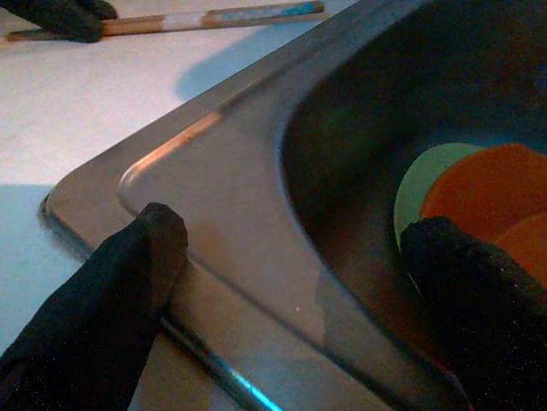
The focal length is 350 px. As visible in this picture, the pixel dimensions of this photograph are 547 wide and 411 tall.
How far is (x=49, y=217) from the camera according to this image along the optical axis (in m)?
0.115

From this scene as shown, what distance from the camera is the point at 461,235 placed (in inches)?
3.21

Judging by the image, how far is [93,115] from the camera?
164 millimetres

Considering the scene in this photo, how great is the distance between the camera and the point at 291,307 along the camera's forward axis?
3.39 inches

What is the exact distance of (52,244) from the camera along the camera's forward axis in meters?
0.110

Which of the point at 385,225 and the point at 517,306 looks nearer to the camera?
the point at 517,306

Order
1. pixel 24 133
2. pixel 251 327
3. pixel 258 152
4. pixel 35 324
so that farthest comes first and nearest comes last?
pixel 24 133 > pixel 258 152 > pixel 251 327 > pixel 35 324

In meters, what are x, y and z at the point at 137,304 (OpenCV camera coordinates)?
(-0.029, 0.021, 0.073)

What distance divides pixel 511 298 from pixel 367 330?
30mm

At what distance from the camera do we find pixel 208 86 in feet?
0.562

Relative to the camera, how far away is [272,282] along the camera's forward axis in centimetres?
9.2

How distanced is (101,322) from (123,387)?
16 millimetres

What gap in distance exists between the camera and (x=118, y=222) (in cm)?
10.8

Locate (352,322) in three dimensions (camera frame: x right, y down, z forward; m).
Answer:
(0.018, 0.028, 0.080)

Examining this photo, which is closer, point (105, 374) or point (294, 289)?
point (105, 374)

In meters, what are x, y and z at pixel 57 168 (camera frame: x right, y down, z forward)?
(-0.085, -0.013, 0.137)

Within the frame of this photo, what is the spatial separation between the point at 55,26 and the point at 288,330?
0.823ft

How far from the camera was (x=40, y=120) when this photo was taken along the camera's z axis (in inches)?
6.58

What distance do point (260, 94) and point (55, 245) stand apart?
97 mm

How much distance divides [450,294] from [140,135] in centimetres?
11.9

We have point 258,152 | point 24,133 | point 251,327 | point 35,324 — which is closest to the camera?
point 35,324

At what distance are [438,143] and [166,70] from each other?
0.186 metres

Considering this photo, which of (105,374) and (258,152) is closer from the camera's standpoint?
(105,374)
